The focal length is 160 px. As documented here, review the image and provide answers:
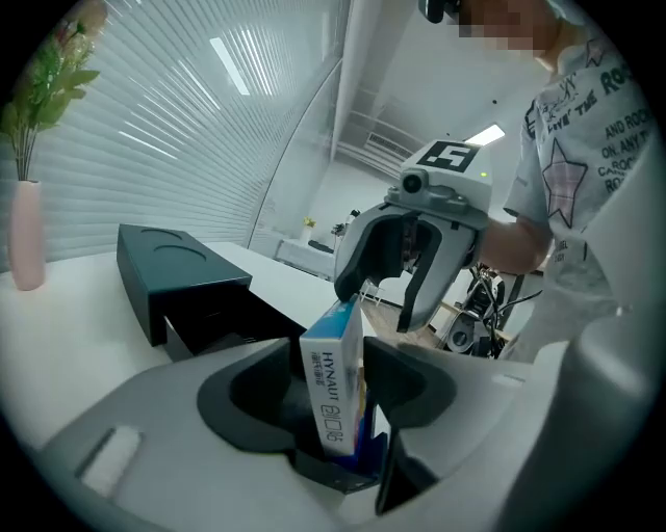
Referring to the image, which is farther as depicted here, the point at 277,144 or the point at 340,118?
the point at 340,118

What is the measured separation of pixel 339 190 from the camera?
3.041 m

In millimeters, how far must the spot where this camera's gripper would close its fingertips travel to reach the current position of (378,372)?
42

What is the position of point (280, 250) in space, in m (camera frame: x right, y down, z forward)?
(-0.539, -0.139, 1.664)

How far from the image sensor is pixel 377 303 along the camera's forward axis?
3.396 meters

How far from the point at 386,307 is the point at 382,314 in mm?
696

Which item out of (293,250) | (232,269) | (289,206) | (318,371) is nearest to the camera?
(318,371)

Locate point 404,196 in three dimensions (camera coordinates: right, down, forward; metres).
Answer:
(0.075, -0.068, 0.143)

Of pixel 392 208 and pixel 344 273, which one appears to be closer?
pixel 344 273

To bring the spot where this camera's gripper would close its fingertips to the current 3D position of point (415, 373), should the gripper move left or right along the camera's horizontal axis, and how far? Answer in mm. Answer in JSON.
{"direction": "right", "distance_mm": 25}

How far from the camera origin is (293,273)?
654 millimetres

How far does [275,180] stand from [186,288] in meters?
0.951

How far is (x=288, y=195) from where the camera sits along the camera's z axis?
129.3 cm

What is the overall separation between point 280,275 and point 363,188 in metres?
3.161

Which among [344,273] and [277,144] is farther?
[277,144]

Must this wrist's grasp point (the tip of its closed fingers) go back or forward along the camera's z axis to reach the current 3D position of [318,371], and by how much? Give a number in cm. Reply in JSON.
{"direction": "back", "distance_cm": 4.5}

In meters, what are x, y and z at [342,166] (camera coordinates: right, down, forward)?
(0.273, -2.038, 2.979)

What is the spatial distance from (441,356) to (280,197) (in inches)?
49.77

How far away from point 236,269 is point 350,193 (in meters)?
3.256

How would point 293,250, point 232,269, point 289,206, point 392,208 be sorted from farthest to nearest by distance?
1. point 293,250
2. point 289,206
3. point 232,269
4. point 392,208

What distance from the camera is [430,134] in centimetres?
207.7

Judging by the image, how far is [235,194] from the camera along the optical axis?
58.2 cm

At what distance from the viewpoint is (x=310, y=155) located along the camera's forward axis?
138.0 centimetres

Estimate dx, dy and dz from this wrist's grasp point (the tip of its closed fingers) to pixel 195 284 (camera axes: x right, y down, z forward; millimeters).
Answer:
(-162, -30, 36)

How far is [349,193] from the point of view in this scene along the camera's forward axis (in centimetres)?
308.2

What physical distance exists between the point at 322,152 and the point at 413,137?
1899 mm

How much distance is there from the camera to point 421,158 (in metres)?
0.135
